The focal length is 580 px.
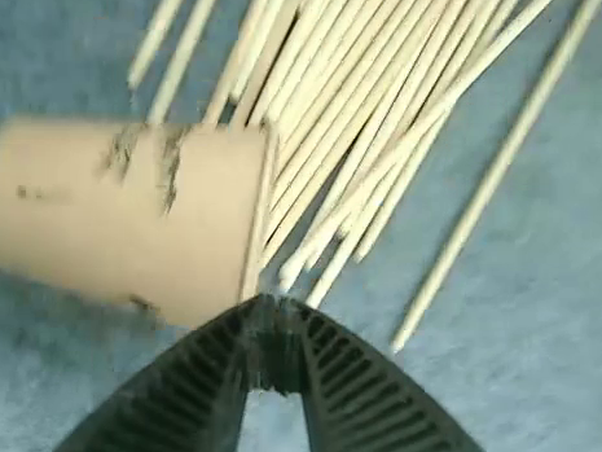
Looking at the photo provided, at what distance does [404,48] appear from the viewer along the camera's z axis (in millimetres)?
230

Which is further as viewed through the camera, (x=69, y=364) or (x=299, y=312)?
(x=69, y=364)

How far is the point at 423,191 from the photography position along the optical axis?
0.252 metres

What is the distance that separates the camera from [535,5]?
23.6 cm

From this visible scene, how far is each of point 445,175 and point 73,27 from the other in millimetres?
161

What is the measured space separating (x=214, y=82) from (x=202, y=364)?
15.1cm

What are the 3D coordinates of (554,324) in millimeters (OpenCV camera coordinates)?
(119, 46, 275)

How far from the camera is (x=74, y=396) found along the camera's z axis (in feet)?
0.835

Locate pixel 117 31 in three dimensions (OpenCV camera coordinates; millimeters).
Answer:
(-70, -74, 224)

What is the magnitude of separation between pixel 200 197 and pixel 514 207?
0.503ft

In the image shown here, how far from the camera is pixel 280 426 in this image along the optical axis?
26.9 cm

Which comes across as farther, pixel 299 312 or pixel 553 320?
pixel 553 320

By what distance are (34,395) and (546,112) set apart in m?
0.250

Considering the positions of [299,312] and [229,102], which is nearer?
[299,312]

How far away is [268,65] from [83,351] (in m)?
0.142

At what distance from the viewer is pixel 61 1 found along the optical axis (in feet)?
0.719

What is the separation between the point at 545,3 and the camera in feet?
0.775

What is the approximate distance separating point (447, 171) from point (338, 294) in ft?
0.236

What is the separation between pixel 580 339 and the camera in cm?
27.8

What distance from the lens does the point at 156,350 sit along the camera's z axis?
0.835ft

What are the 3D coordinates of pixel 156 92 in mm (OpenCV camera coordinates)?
(-57, -53, 231)
